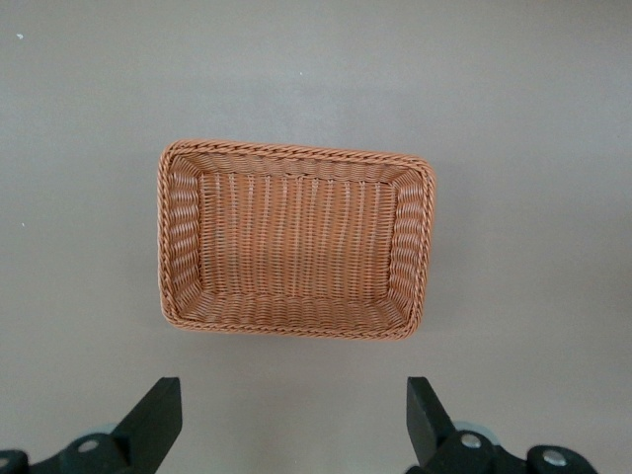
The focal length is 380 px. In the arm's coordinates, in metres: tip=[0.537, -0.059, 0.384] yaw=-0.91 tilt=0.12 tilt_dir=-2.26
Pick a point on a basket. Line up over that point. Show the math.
Basket: at (297, 241)
Going straight down, the gripper lands at: (304, 230)
Error right in the picture: about -0.010 m
Error up in the picture: about -0.015 m
Picture right, in the arm's axes = (cos(yaw), sin(yaw)) = (cos(-0.91), sin(-0.91)) = (0.614, -0.790)
Picture up, in the arm's axes = (-sin(yaw), cos(yaw)) = (0.790, 0.614)
Move = error right * picture right + error up * picture up = -0.010 * (0.614, -0.790) + (-0.015) * (0.790, 0.614) = (-0.018, -0.001) m
Goal = tip + move = (0.537, -0.059) + (-0.018, -0.001) = (0.519, -0.060) m
Length of the move = sqrt((-0.018)^2 + (-0.001)^2) = 0.018 m
Lined up to begin with (within 0.02 m)? 0.018 < 0.02, so yes
